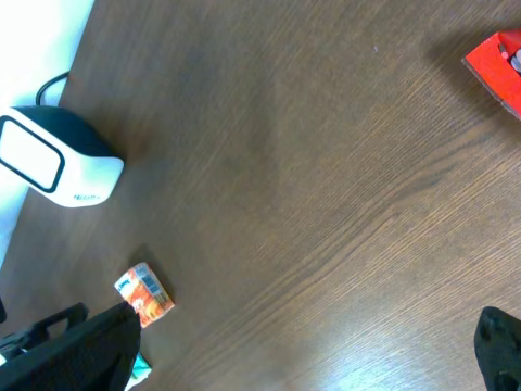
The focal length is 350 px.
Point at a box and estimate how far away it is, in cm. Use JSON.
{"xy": [142, 293], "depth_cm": 45.9}
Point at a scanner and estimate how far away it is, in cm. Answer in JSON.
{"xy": [54, 158], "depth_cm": 40.5}
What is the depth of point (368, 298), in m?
0.348
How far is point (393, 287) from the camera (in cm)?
33.4
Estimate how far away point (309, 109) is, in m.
0.330
